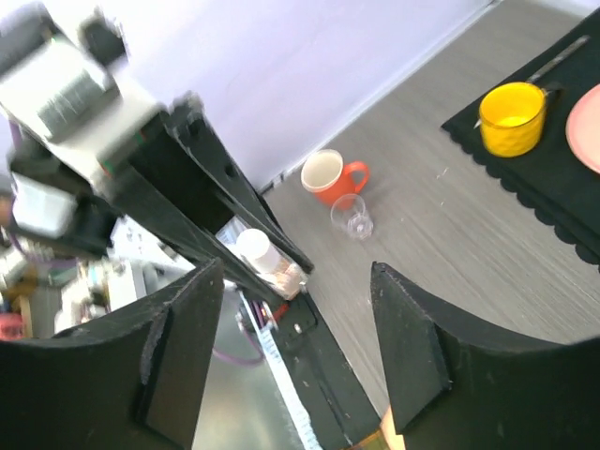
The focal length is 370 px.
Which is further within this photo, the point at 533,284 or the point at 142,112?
the point at 533,284

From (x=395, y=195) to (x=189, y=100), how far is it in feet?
1.74

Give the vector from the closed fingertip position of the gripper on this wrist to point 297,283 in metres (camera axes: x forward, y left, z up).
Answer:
(0.082, 0.000, -0.019)

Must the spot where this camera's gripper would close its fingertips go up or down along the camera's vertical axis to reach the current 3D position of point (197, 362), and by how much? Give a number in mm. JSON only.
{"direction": "down", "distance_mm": 25}

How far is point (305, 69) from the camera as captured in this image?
29.79 inches

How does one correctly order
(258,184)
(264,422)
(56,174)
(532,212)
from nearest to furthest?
(56,174), (532,212), (264,422), (258,184)

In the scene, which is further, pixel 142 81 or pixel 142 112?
pixel 142 81

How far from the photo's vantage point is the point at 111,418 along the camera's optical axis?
6.7 centimetres

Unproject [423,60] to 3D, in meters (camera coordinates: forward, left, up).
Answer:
(0.800, -0.268, 0.360)

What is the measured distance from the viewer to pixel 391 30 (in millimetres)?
770

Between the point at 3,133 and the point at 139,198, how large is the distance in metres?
0.62

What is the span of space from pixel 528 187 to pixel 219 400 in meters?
0.64

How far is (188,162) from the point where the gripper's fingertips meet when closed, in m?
0.12

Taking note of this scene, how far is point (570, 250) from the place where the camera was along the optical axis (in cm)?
51.4

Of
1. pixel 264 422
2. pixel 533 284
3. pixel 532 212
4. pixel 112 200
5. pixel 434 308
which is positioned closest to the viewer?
pixel 434 308

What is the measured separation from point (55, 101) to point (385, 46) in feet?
2.53

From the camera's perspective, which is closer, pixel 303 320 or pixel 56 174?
pixel 56 174

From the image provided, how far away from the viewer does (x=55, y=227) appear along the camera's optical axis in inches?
17.82

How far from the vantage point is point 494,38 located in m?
0.73

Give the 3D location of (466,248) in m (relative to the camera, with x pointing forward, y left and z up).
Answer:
(0.582, -0.263, -0.039)

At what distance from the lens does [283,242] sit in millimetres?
233

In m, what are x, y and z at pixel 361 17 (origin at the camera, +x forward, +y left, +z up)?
(0.726, -0.119, 0.413)

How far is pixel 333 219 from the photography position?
0.69 meters

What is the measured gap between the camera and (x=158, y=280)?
0.82 m

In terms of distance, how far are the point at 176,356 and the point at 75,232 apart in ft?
1.56

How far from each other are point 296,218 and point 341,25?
1.298ft

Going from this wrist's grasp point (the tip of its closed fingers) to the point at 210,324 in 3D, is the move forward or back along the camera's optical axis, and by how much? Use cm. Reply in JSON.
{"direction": "back", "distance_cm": 2.0}
